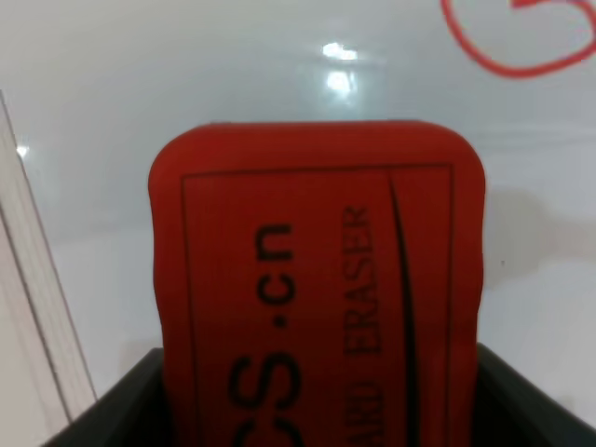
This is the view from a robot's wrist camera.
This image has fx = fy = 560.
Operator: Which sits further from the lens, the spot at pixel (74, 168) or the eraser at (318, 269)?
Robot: spot at pixel (74, 168)
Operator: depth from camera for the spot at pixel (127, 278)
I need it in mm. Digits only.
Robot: 175
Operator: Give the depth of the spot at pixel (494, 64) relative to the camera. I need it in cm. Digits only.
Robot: 16.6
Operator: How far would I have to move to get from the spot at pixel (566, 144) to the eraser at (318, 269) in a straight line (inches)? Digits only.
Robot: 4.3
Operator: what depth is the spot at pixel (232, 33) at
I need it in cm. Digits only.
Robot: 16.3
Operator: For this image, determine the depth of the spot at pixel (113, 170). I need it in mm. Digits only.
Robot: 169
